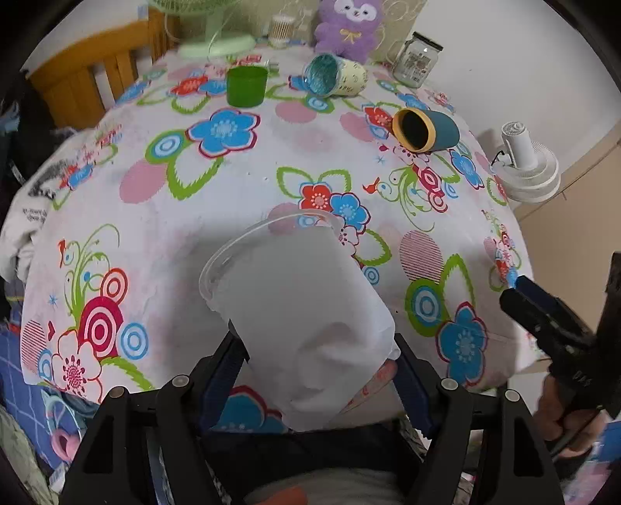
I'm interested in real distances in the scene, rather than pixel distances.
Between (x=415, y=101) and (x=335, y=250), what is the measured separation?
0.466 m

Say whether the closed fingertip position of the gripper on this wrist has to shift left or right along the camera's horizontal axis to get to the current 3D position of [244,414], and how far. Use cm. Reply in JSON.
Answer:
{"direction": "left", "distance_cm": 4.7}

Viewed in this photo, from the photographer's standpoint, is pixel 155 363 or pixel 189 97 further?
pixel 189 97

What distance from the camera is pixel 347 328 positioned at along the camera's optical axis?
90 mm

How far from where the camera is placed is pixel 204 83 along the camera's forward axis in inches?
9.79

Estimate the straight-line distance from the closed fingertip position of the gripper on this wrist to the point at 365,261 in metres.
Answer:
0.096

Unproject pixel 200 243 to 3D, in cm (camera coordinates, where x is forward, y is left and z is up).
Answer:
(17.5, 8.9, 2.2)

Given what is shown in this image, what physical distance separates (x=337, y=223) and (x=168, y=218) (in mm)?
149

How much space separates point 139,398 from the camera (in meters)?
0.063

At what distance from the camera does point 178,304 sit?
0.511 ft

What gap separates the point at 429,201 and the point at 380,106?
0.639ft

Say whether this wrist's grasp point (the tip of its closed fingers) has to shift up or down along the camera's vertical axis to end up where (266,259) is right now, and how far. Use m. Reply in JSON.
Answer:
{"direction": "up", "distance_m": 0.040}

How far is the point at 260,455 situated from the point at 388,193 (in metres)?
0.390

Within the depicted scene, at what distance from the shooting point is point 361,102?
0.301 metres

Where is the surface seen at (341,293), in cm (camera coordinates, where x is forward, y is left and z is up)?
(9.8, -1.2, -0.9)

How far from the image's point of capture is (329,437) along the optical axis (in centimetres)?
30.1

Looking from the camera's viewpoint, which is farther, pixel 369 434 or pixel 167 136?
pixel 369 434

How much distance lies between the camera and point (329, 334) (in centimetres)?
9.0

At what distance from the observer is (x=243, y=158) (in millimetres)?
212

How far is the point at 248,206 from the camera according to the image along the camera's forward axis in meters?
0.196

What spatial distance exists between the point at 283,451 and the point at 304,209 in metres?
0.333

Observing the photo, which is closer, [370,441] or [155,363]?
[155,363]

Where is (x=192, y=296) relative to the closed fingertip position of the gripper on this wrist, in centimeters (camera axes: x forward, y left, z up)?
(3.0, 8.9, 1.6)

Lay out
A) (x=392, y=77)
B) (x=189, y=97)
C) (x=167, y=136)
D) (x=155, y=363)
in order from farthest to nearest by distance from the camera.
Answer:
1. (x=392, y=77)
2. (x=189, y=97)
3. (x=167, y=136)
4. (x=155, y=363)

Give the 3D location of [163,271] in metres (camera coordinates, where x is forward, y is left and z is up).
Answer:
(0.160, 0.117, 0.000)

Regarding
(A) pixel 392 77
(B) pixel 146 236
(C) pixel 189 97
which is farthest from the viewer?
(A) pixel 392 77

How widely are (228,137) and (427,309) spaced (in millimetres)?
269
